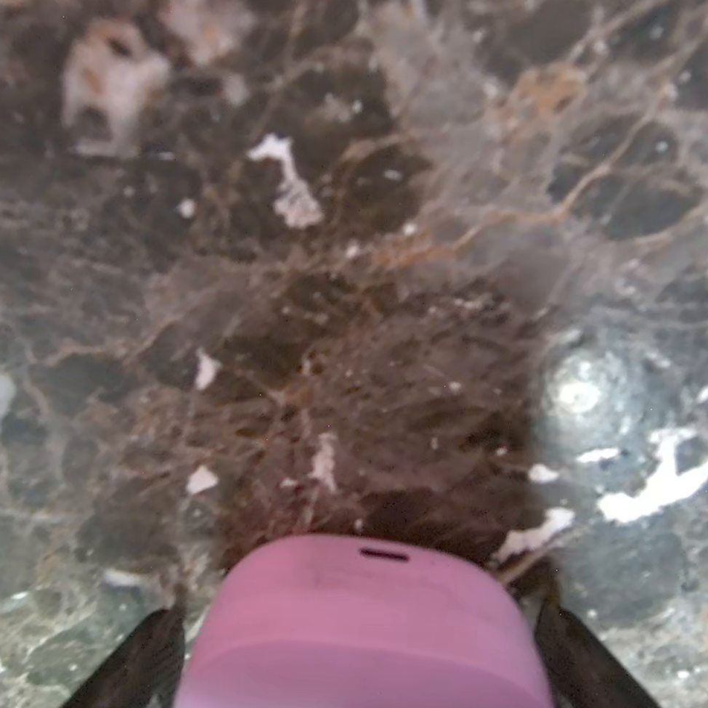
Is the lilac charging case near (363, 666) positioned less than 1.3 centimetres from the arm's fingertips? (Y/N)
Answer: N
